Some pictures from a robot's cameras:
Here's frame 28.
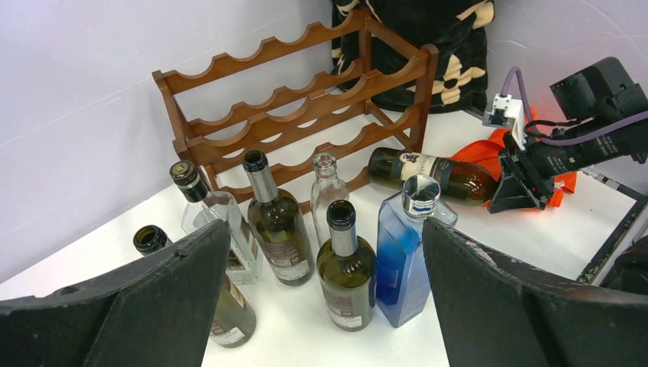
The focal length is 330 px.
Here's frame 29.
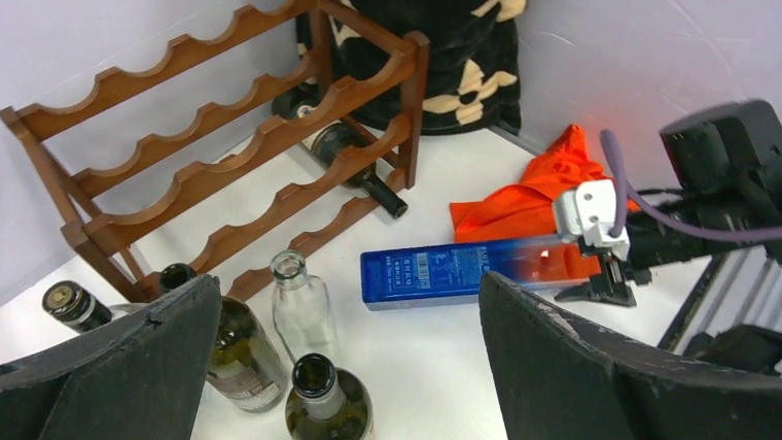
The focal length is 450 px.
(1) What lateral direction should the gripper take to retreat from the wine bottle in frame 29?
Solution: right
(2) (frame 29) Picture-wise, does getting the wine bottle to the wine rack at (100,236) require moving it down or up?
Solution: up
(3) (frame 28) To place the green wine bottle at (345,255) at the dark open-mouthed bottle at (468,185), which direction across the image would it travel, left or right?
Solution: right
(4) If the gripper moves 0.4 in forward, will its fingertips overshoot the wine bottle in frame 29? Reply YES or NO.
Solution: NO
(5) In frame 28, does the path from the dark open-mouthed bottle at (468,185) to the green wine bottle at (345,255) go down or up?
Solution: down
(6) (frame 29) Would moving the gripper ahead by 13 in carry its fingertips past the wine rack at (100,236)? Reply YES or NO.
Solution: YES
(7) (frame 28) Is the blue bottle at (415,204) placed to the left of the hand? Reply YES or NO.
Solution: NO
